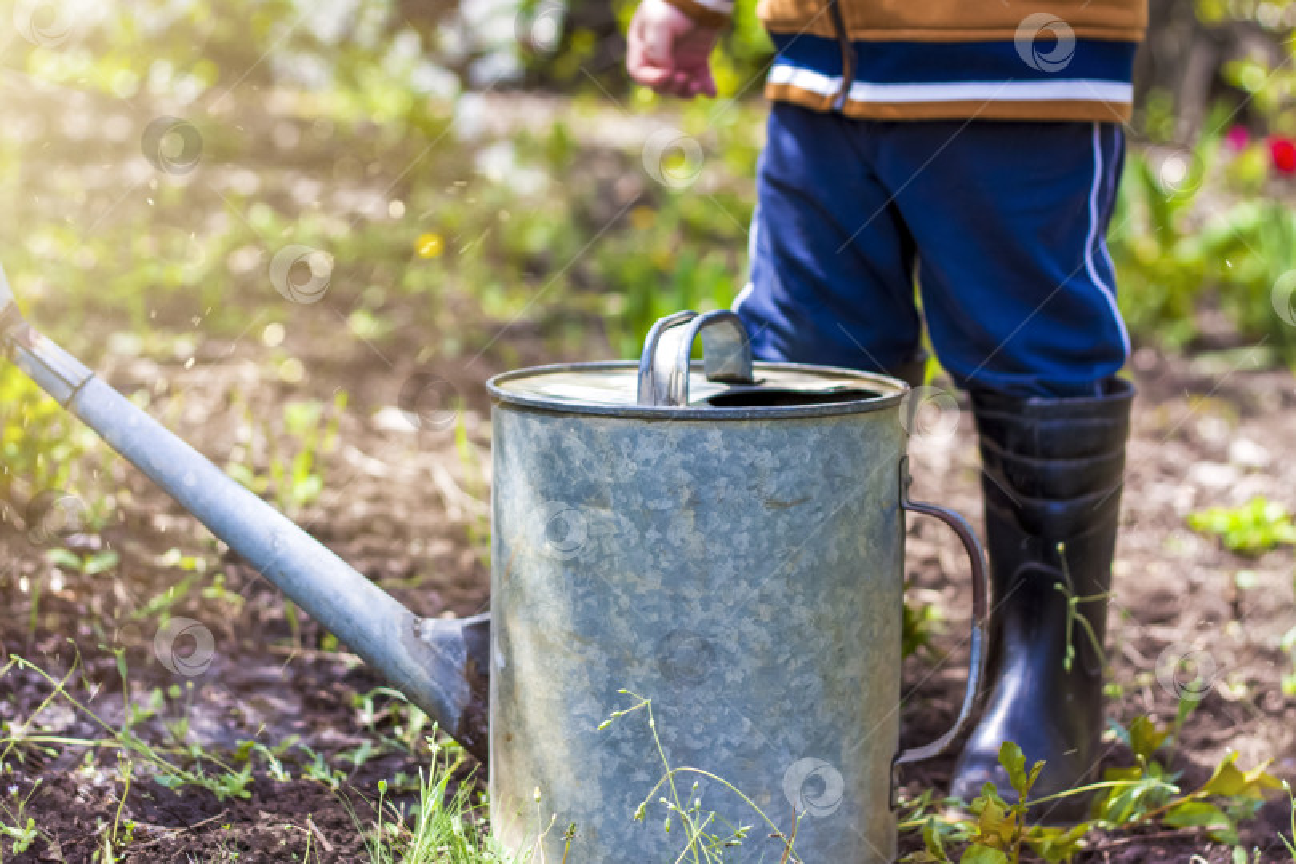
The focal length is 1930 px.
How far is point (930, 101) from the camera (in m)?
1.069
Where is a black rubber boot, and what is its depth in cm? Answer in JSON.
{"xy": [1028, 578], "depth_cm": 110.0}
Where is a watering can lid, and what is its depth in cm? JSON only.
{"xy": [696, 381], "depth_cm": 100.0}
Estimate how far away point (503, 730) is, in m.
0.973
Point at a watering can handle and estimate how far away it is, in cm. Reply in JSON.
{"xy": [975, 626], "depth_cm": 99.0}
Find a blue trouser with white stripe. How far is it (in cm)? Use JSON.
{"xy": [940, 237], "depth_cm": 109.2}
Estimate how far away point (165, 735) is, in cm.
111.1
